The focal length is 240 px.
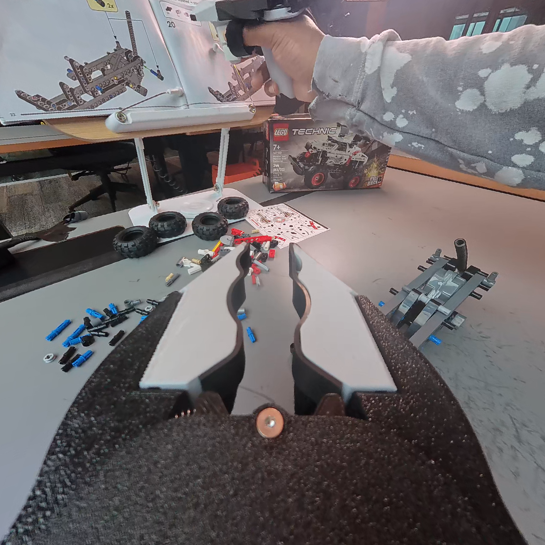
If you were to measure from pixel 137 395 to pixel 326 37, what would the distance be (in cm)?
35.4

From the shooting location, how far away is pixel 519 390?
7.62 inches

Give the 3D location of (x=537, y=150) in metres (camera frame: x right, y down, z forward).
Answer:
(0.245, -0.113, 0.219)

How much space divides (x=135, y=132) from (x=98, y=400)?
345 mm

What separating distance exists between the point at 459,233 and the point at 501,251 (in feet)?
0.198

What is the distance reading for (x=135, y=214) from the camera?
0.438 m

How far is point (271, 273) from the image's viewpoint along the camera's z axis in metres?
0.311

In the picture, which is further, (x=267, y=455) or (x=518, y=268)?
(x=518, y=268)

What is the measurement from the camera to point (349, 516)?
4.0 cm

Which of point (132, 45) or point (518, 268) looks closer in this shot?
point (132, 45)

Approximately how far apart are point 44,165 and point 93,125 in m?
1.442

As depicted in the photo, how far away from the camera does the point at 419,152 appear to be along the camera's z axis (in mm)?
281

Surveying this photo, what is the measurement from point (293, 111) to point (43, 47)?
37.3cm

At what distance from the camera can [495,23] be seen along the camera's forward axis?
3521 millimetres

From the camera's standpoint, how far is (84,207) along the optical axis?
6.904ft

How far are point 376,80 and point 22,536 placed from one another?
1.187 feet

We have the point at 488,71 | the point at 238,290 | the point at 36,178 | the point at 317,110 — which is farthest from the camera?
the point at 36,178

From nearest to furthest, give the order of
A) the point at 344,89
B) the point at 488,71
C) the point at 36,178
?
1. the point at 488,71
2. the point at 344,89
3. the point at 36,178

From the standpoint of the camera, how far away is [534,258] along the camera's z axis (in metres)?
0.337

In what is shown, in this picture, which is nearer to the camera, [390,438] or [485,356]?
[390,438]

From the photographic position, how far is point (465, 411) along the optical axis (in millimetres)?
181

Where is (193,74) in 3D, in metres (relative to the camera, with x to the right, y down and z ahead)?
(-0.110, -0.275, 0.325)

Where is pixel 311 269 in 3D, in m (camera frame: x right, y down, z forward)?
(0.018, -0.001, 0.110)
